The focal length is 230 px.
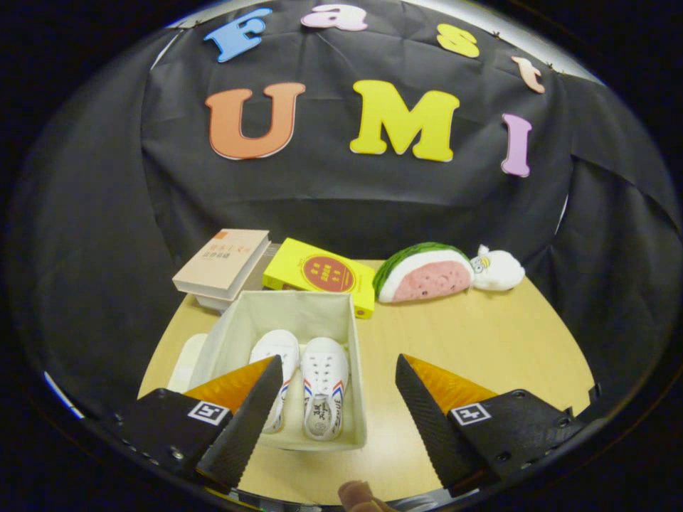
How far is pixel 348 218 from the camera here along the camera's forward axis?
2.406 feet

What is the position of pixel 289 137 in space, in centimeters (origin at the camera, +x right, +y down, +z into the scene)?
(-15.3, -40.0, 57.6)

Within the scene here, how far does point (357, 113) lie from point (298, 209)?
0.394 m

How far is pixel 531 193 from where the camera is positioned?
0.673 metres

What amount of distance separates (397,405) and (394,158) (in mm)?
720

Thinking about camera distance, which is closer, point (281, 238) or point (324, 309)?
point (324, 309)

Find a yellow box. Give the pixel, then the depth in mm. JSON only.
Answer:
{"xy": [319, 274], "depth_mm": 536}

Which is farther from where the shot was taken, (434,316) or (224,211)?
(224,211)

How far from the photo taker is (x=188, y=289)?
430 mm

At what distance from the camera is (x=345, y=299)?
37.3cm

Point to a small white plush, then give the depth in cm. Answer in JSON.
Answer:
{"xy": [497, 269], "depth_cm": 55.9}

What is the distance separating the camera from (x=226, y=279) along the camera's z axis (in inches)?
17.55

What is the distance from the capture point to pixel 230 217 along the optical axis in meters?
0.697

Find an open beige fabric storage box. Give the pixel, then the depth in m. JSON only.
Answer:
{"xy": [341, 313], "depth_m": 0.391}

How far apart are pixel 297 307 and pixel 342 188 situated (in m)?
0.457

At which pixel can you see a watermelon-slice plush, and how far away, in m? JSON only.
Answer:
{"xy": [427, 272], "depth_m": 0.535}

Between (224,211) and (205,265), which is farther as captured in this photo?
(224,211)

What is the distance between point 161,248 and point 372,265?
0.762 m

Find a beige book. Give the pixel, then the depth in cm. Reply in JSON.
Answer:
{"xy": [223, 262], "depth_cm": 49.9}

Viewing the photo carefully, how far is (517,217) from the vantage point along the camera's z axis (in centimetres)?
74.0

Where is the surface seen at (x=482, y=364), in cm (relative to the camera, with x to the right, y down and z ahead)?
(30.2, 26.5, 36.7)

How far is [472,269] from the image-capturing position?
0.580 meters
